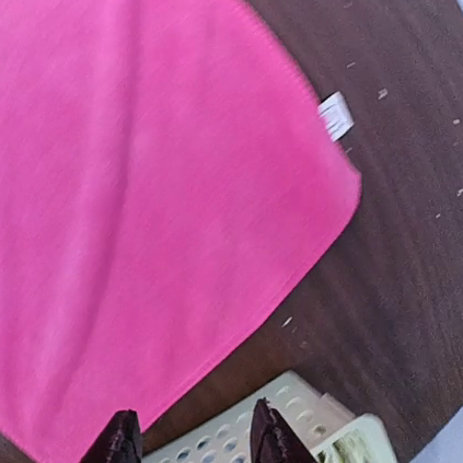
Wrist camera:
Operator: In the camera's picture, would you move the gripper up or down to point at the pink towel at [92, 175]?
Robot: Go up.
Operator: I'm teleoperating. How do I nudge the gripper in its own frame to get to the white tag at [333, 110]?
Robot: Travel 9.0 centimeters right, 6.9 centimeters up and 17.2 centimeters forward.
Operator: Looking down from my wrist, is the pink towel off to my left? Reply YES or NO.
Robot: YES.
